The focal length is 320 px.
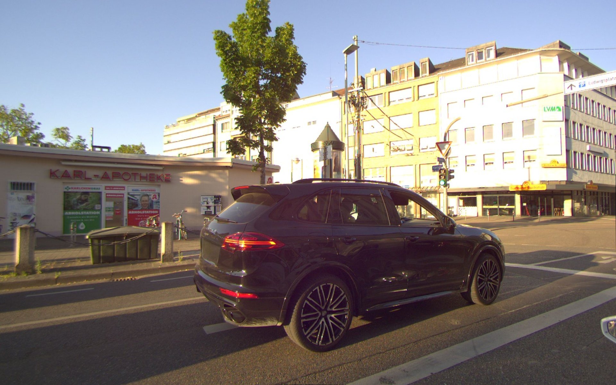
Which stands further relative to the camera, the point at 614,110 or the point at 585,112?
the point at 614,110

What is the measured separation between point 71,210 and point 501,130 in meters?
43.0

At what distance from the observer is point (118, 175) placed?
16473 mm

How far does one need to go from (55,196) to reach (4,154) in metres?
2.48

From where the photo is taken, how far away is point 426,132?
38.3 meters

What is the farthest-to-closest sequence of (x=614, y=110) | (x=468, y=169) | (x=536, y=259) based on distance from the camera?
(x=614, y=110), (x=468, y=169), (x=536, y=259)

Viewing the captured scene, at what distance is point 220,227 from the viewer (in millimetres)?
3113

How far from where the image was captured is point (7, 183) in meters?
13.9

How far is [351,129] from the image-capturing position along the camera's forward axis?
18.3 meters

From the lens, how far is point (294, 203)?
327 centimetres

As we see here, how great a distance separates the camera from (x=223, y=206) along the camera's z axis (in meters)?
3.79

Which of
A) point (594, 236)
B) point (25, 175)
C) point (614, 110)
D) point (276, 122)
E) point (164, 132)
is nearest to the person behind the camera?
point (276, 122)

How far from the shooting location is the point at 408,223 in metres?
4.16

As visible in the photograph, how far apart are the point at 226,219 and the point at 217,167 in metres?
15.9

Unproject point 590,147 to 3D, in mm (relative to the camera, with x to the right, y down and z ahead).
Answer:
(32023, -5220, 36079)

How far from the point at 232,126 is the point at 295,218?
25.9 ft

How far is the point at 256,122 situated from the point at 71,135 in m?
37.0

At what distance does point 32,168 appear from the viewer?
47.5 feet

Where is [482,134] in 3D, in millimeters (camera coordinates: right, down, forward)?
(19073, -6432, 35110)

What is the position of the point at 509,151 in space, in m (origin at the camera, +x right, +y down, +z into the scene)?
(21.20, -4.40, 33.56)

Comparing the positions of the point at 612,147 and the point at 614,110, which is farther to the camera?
the point at 614,110

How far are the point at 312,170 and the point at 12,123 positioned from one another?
26.2 metres

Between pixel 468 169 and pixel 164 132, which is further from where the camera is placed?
pixel 164 132
